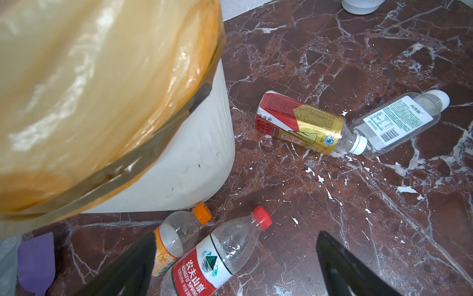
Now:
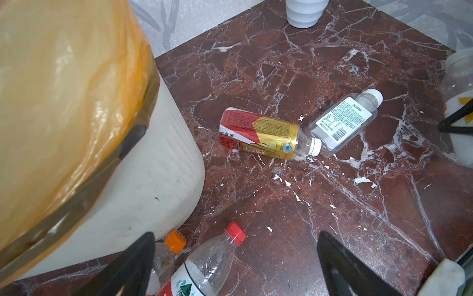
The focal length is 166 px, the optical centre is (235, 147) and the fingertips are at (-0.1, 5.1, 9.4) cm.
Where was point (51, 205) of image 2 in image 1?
[128, 145]
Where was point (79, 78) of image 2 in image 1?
[177, 15]
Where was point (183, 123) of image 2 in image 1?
[227, 98]
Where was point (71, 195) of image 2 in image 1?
[146, 139]
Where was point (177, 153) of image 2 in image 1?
[222, 126]
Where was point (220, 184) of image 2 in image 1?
[249, 167]
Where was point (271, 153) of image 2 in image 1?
[309, 144]
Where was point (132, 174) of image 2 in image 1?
[189, 134]
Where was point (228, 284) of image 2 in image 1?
[248, 264]
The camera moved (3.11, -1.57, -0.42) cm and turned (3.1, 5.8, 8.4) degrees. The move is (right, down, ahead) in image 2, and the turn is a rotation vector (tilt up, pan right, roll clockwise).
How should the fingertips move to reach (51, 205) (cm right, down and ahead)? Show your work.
Match in image 1: (128, 145)
Lens distortion: small
Corrected for the turn = (128, 145) rotated by (-3.1, -5.8, -8.4) degrees = (104, 172)
Parallax in x = 104 - 51 = 53 px
Pixels from centre = 104 - 235 = -131 px
Depth = (focal length * move right - pixels from centre * move ahead) / parallax = (166 * 3.11 - (-131) * (-0.42)) / 53 = (516.26 - 55.02) / 53 = 461.24 / 53 = 8.7 cm
Right of the camera ~ -9.7 cm
Down from the camera ~ 2.9 cm
From the fingertips = (right, down, depth) - fingertips = (-9.7, 2.9, 8.7) - (-0.1, 5.1, 9.4) = (-9.6, -2.2, -0.7) cm
Between the fingers? no
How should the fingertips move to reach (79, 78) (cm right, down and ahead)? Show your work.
Match in image 1: (177, 15)
Lens distortion: small
Corrected for the turn = (177, 15) rotated by (-3.1, -5.8, -8.4) degrees = (142, 34)
Parallax in x = 142 - 79 = 63 px
Pixels from centre = 142 - 235 = -93 px
Depth = (focal length * move right - pixels from centre * move ahead) / parallax = (166 * 3.11 - (-93) * (-0.42)) / 63 = (516.26 - 39.06) / 63 = 477.2 / 63 = 7.6 cm
Right of the camera ~ -7.1 cm
Down from the camera ~ -2.9 cm
From the fingertips = (right, down, depth) - fingertips = (-7.1, -2.9, 7.6) - (-0.1, 5.1, 9.4) = (-7.0, -8.0, -1.8) cm
Between the fingers? no
